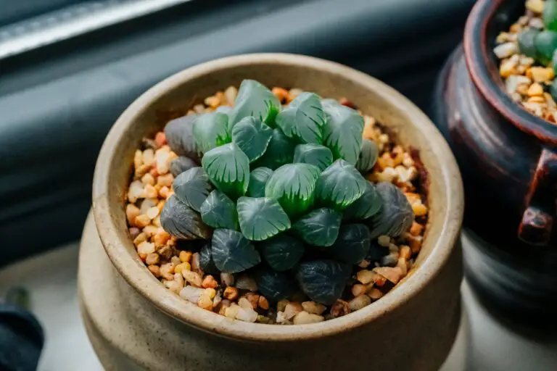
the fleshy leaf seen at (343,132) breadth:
0.4 in.
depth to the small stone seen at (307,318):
10.0 in.
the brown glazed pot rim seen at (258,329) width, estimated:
3.5 in.
